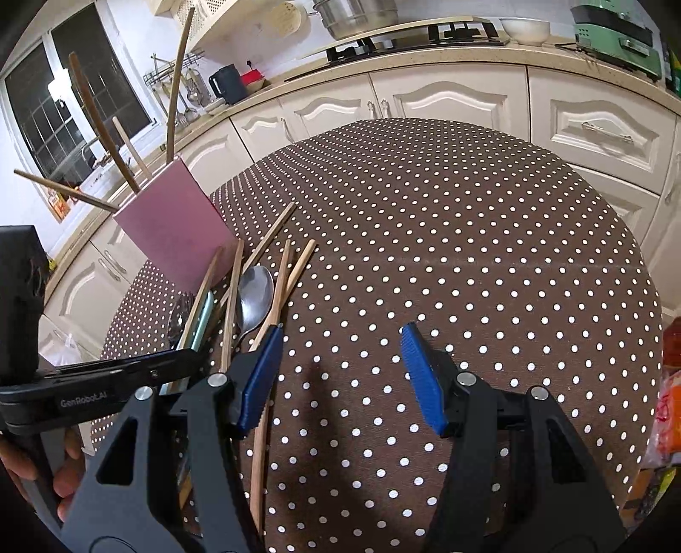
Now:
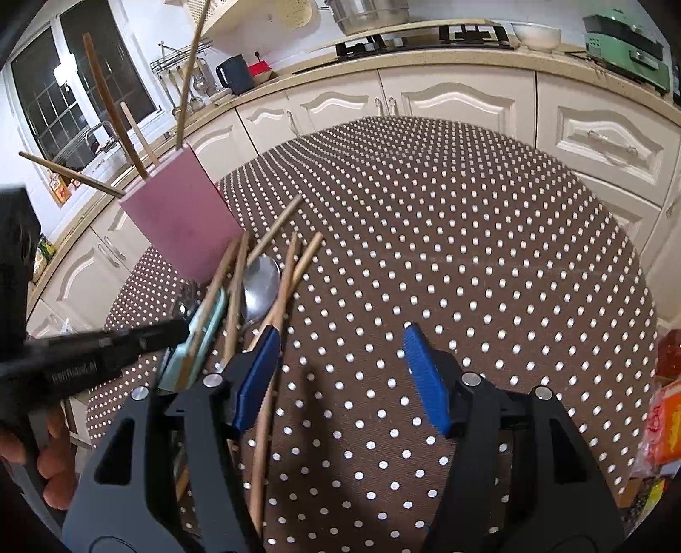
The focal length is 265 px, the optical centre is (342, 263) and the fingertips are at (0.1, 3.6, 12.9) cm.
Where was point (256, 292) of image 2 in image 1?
[251, 301]
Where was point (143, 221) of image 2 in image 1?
[138, 234]
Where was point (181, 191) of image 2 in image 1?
[174, 203]
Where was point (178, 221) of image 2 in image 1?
[173, 234]
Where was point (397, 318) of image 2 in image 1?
[392, 323]
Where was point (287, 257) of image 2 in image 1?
[281, 265]
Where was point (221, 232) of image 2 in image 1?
[216, 242]
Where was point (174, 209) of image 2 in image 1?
[167, 224]
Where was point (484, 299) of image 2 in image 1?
[481, 300]
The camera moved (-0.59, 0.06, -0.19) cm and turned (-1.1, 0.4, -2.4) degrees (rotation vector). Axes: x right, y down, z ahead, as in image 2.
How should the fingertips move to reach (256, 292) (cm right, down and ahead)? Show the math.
Match in image 1: (251, 301)
Lens distortion: small
Without the rotation = (251, 301) rotated by (1.1, -0.4, 2.4) degrees = (248, 292)
Parallax in x = 248 - 256 = -8 px, too small to triangulate
Estimated depth ≈ 17.6 cm
Right of the camera ≈ -5.9 cm
Down from the camera ≈ 2.0 cm
Offset = (right, down, depth) - fingertips = (-5.9, 2.0, 17.6) - (0.1, 3.6, 12.9) = (-6.0, -1.6, 4.7) cm
Would the fingertips close on that exact spot? no
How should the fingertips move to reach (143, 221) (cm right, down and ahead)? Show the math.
Match in image 1: (138, 234)
Lens distortion: too large to triangulate
Estimated depth ≈ 16.5 cm
Right of the camera ≈ -15.9 cm
Down from the camera ≈ -3.4 cm
Offset = (right, down, depth) - fingertips = (-15.9, -3.4, 16.5) - (0.1, 3.6, 12.9) = (-16.0, -7.0, 3.6) cm
Would the fingertips close on that exact spot? no
